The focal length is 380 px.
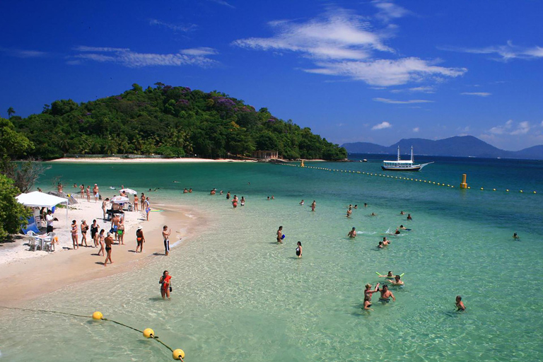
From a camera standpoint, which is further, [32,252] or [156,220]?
[156,220]

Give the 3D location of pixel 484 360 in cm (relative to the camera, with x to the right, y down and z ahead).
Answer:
(535, 451, 942)

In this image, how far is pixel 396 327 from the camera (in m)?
11.0

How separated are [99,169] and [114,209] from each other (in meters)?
54.3

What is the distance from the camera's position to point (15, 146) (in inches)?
777

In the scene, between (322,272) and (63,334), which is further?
(322,272)

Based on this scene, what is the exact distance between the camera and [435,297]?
1304 centimetres

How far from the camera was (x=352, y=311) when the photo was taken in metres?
11.8

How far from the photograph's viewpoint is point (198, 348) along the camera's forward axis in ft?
31.5

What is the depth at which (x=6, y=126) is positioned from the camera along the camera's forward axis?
64.2 ft

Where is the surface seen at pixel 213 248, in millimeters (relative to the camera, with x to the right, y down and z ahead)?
(-2826, 3312, 18422)

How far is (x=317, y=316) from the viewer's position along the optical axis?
1150 centimetres

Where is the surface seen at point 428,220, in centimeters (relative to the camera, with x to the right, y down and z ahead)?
(1133, 284, 2717)

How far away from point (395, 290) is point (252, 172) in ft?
203

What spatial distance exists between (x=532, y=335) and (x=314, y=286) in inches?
260

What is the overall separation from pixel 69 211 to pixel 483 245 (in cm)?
2523

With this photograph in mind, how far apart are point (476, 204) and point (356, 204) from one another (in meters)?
12.2

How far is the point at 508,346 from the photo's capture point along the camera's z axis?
10.1 meters

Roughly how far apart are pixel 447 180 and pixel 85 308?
6645 cm

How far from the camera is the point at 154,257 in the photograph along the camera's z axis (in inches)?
651

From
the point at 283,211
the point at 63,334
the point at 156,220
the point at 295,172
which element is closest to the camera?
the point at 63,334

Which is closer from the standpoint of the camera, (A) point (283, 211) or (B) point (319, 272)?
(B) point (319, 272)

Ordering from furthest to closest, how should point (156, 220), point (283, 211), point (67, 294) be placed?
point (283, 211)
point (156, 220)
point (67, 294)
